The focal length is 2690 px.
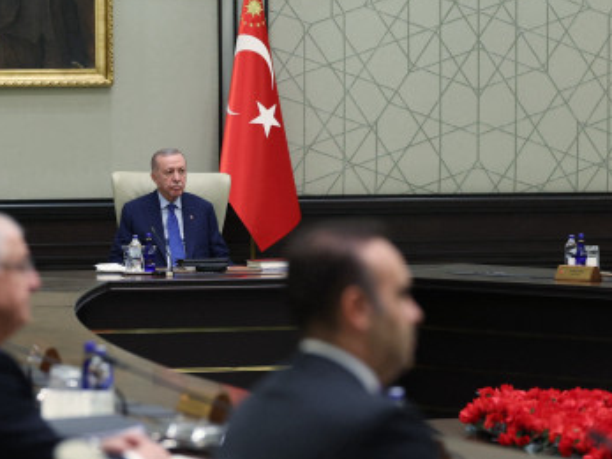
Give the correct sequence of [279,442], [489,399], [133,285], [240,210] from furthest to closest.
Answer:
1. [240,210]
2. [133,285]
3. [489,399]
4. [279,442]

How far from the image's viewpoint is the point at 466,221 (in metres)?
16.7

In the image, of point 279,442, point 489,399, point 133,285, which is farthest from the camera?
point 133,285

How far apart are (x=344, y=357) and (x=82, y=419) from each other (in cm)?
181

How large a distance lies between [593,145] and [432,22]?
53.0 inches

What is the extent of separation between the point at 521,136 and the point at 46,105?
10.0 ft

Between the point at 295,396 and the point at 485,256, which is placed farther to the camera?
the point at 485,256

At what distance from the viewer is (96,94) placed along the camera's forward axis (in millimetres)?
16025

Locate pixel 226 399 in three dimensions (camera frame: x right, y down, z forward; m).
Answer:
(-0.16, 0.35, 5.47)

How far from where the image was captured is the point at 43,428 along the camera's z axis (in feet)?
15.1

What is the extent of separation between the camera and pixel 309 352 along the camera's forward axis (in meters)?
3.84

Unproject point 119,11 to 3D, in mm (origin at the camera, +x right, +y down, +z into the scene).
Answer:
(-1115, -1300, 16041)

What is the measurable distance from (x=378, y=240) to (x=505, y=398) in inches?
193

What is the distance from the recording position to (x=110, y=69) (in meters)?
15.9

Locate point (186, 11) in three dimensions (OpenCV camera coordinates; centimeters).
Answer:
(-72, -131, 1616)

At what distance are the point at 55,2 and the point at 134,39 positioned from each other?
54 cm

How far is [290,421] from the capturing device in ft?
12.0

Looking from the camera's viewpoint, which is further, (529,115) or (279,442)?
(529,115)

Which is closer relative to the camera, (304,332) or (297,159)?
(304,332)

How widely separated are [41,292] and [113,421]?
19.6 ft

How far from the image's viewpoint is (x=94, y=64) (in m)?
16.0

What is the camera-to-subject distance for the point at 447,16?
16668mm

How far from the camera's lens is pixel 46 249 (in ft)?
51.8
